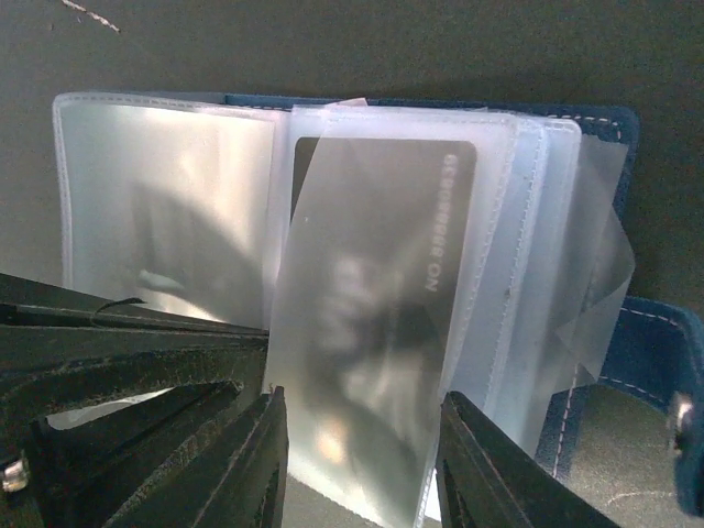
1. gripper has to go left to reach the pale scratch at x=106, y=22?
yes
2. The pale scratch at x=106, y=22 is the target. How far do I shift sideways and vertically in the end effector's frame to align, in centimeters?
8.4 centimetres to the left, 8.2 centimetres up
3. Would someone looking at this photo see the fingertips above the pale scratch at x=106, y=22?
no
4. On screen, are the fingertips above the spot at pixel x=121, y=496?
yes
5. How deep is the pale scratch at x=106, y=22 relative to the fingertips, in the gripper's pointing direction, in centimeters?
about 8.8 centimetres
